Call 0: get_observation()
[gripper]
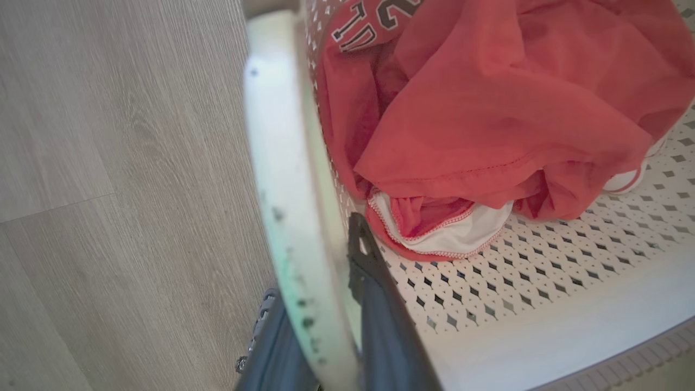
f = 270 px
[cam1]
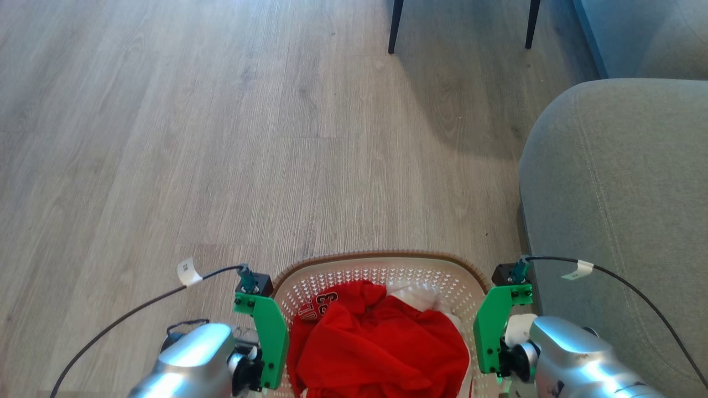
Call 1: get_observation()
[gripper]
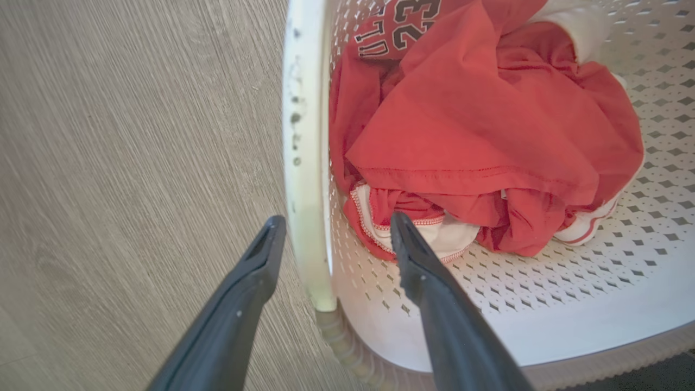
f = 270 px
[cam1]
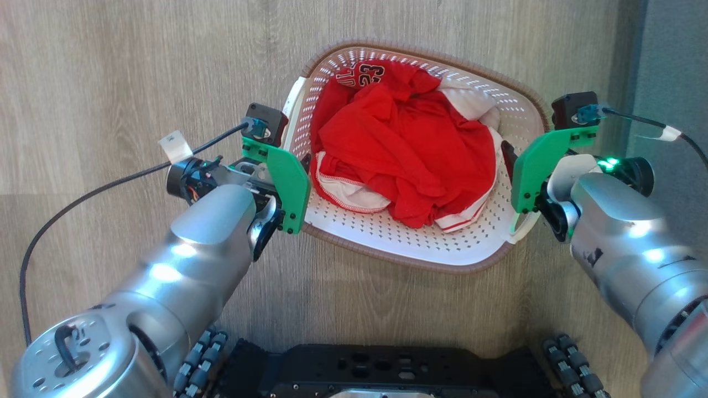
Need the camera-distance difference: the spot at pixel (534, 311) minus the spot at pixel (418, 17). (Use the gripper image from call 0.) approximately 1.2 inches
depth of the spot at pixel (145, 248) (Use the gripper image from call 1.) approximately 9.3 inches
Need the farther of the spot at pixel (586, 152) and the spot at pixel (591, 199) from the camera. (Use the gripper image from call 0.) the spot at pixel (591, 199)
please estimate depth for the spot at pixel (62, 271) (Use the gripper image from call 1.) approximately 9.1 inches
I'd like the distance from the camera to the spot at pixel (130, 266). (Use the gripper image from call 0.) approximately 15.9 inches
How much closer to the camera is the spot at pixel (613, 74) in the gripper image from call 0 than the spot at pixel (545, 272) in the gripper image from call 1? 1.6 inches
